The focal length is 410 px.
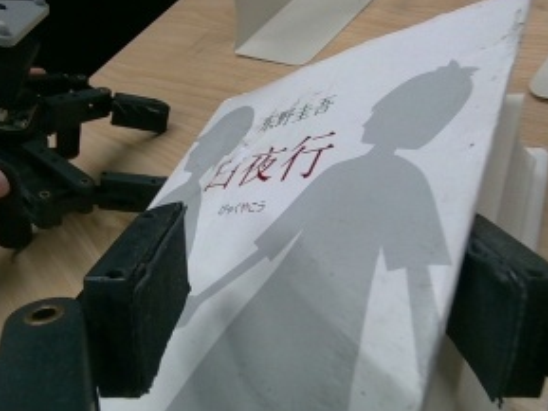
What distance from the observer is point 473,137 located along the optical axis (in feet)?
0.277

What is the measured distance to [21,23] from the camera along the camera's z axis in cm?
21.9

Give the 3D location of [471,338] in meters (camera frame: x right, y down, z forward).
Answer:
(0.036, 0.024, 0.076)

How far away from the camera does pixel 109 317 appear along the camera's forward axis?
0.064 metres

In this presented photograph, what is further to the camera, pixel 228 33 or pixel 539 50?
pixel 228 33

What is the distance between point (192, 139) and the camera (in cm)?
29.2

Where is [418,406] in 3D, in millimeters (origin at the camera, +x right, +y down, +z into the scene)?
(21, 30, 61)

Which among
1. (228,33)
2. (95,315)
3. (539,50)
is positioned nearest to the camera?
(95,315)

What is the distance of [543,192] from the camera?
151 mm

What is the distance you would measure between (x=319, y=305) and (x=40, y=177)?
197mm

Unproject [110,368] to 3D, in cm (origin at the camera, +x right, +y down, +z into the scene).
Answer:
(-2.6, 2.6, 6.6)

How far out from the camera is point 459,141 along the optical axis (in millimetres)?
86

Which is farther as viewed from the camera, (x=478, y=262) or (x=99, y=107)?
(x=99, y=107)

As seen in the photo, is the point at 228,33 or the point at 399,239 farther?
the point at 228,33

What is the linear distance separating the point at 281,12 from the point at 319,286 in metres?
0.323

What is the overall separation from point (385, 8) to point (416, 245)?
0.255m

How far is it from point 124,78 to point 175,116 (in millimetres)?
152

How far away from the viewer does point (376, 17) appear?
281mm

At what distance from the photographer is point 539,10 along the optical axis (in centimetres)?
21.2

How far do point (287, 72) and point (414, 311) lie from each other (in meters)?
0.246

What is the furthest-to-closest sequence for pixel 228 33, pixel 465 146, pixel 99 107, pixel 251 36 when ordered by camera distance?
pixel 228 33 → pixel 251 36 → pixel 99 107 → pixel 465 146

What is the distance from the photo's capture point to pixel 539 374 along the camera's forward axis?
0.216 feet

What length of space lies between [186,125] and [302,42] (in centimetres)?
10.6
